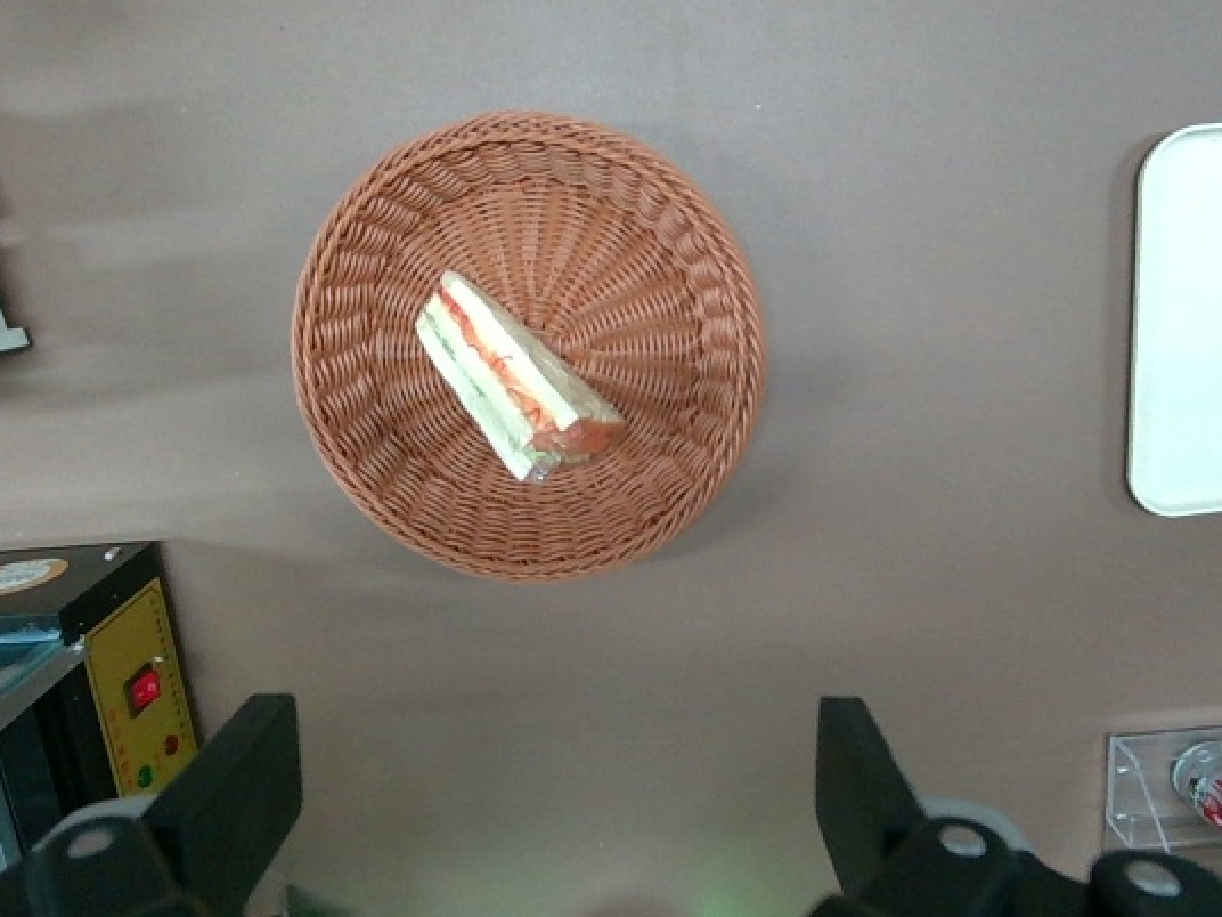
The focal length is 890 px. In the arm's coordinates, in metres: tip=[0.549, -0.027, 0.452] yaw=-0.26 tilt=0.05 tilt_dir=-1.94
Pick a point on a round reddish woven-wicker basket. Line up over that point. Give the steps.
Round reddish woven-wicker basket: pixel (557, 211)
Where the gripper would land: (611, 365)
Gap right in the image ≈ -0.034 m
Gap up in the image ≈ 0.100 m
Image right, in the arm's axes = (cos(yaw), sin(yaw)) = (cos(-0.26), sin(-0.26)) = (0.966, -0.257)
Image up, in the arm's axes = (-sin(yaw), cos(yaw)) = (0.257, 0.966)
Move = gap right × image right + gap up × image up = -0.034 × (0.966, -0.257) + 0.100 × (0.257, 0.966) = (-0.007, 0.105) m
Goal = tip + move = (0.549, -0.027) + (-0.007, 0.105) = (0.542, 0.078) m
Distance to move = √((-0.007)² + 0.105²) = 0.105 m
Lined up already (within 0.02 m)? 0.105 ≥ 0.02, so no
